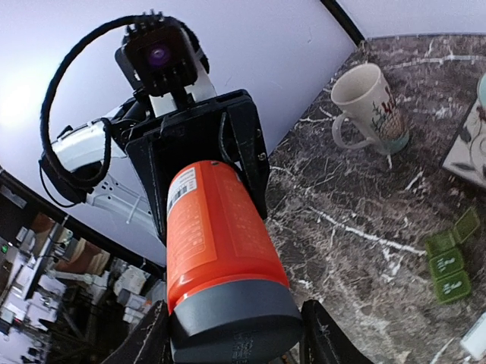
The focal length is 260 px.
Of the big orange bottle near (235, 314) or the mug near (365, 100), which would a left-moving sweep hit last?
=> the big orange bottle
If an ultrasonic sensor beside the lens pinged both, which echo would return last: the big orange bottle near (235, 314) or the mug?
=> the mug
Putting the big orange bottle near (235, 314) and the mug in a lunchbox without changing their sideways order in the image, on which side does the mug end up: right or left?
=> right
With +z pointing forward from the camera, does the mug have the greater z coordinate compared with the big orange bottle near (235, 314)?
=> yes
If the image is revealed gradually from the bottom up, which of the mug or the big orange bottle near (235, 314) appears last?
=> the mug
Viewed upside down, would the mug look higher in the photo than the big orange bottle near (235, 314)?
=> no
